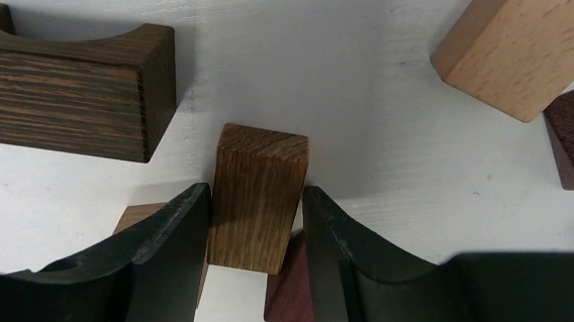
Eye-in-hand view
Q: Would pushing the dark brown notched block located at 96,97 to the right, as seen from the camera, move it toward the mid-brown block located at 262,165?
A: Yes
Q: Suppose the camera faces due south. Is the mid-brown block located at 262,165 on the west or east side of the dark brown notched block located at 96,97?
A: West
